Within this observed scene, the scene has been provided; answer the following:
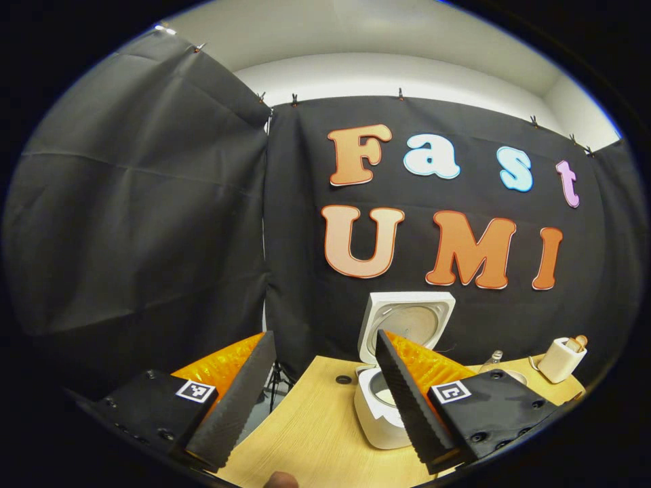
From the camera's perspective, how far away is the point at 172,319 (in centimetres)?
49.3

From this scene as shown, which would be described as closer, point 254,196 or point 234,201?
point 234,201

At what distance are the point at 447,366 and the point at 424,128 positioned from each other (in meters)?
0.968

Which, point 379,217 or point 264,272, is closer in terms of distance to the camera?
point 379,217

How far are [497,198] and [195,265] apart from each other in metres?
1.117

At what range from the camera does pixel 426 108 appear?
0.719m

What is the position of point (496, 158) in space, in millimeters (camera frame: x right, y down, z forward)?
(710, -404, 622)

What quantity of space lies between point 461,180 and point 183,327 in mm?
1144

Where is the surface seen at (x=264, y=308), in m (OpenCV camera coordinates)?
(-0.290, 0.351, 0.965)

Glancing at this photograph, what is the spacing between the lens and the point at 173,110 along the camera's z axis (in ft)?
1.302

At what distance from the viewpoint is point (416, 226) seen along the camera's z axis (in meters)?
0.745

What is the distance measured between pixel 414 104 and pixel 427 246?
2.433ft

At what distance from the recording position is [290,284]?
0.957m

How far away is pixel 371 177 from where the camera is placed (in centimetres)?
80.4

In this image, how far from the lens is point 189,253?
572 millimetres

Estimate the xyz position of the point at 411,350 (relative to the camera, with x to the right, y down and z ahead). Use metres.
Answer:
(0.052, 0.073, 0.109)

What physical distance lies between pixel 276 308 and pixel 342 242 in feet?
1.549

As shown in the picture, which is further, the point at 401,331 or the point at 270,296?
the point at 270,296

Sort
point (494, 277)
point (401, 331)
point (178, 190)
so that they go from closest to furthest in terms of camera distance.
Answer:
1. point (401, 331)
2. point (178, 190)
3. point (494, 277)

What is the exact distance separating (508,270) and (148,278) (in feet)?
3.900

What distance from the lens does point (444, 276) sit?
2.309ft

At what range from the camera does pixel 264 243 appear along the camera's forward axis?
966 mm

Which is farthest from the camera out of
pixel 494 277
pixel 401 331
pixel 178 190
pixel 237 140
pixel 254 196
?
pixel 254 196
